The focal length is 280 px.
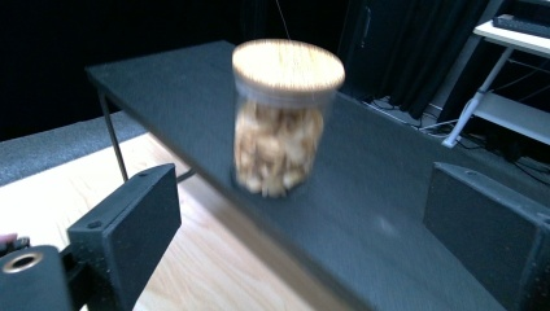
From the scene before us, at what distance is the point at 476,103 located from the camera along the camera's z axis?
171.6cm

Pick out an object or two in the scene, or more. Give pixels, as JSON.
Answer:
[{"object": "jar", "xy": [283, 130]}]
